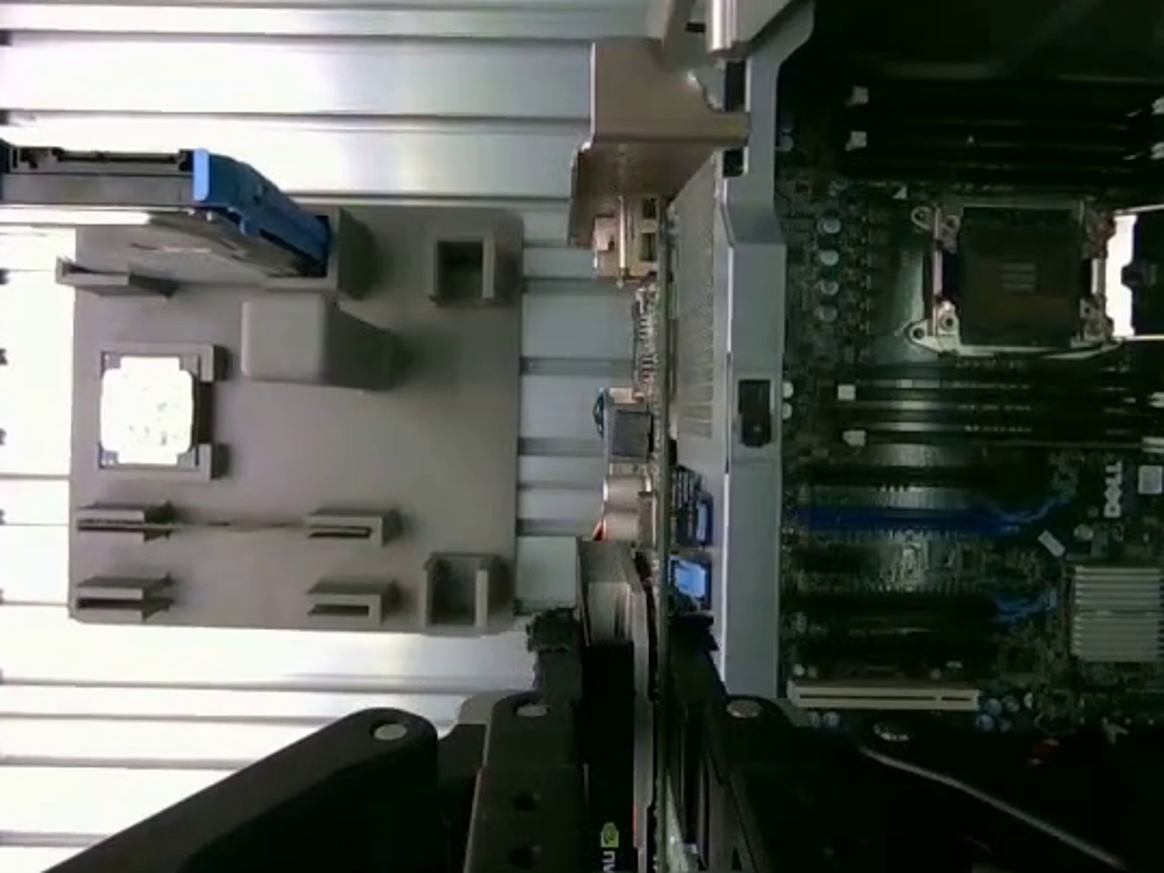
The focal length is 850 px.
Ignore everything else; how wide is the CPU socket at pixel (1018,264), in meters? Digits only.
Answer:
0.081
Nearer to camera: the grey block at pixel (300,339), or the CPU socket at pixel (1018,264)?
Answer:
grey block
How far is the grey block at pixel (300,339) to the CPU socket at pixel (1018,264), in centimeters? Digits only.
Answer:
32.4
